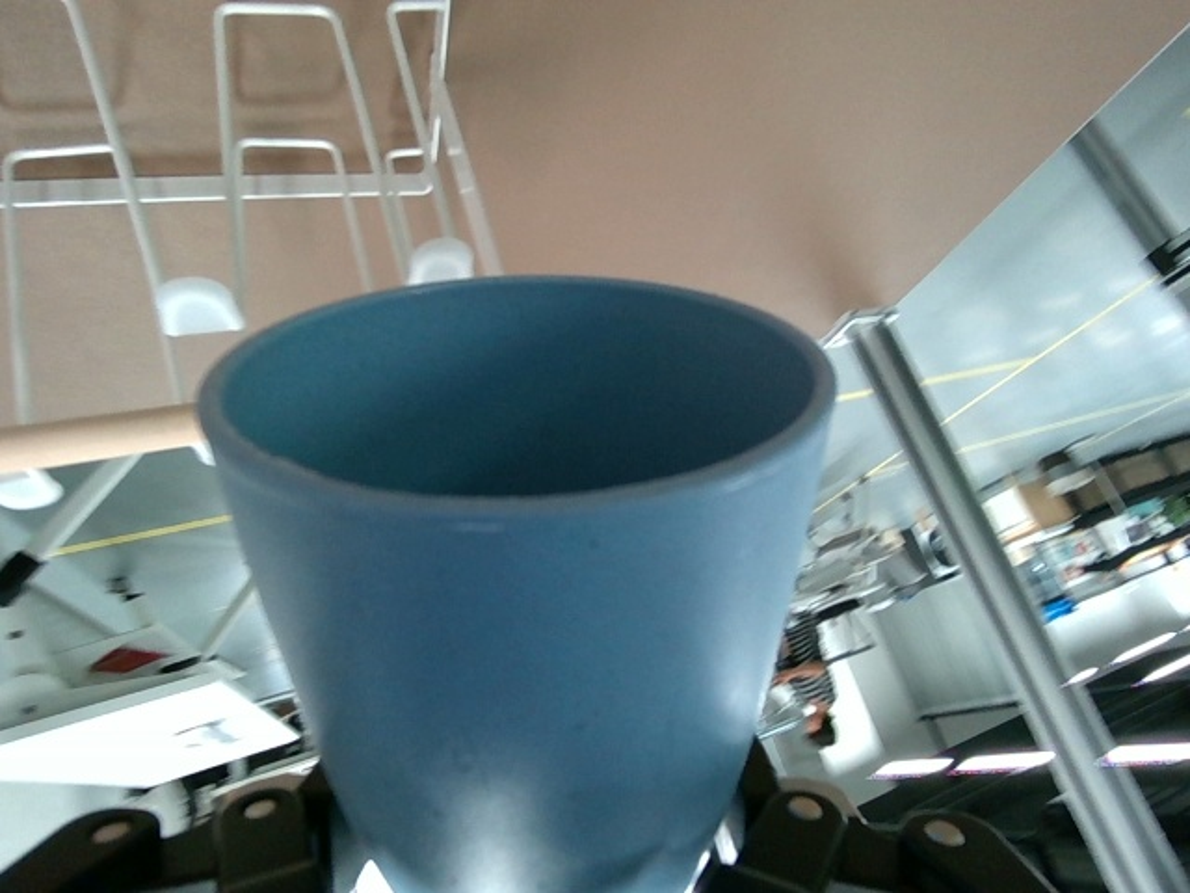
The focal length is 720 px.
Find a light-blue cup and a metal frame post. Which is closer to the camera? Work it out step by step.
Light-blue cup: at (523, 559), depth ≈ 6.7 cm
Metal frame post: at (967, 540), depth ≈ 76.0 cm
Comparison: 6.7 < 76.0
Closer to the camera: light-blue cup
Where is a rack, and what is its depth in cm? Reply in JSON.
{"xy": [279, 168], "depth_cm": 35.9}
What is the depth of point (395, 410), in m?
0.119
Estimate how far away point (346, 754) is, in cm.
9.1
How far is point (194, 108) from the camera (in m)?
0.317
